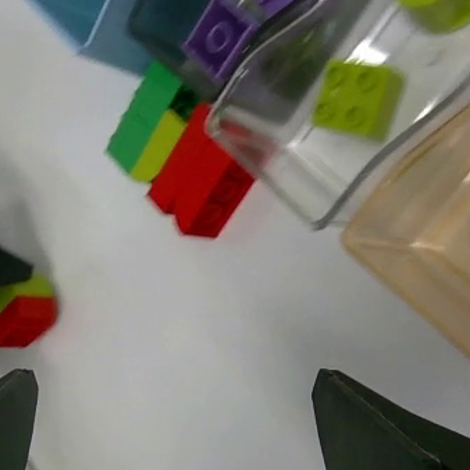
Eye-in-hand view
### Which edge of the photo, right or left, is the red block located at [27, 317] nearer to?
left

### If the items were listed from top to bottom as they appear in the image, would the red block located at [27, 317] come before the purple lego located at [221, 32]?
no

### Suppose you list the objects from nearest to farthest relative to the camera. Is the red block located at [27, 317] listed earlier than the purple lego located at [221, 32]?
no

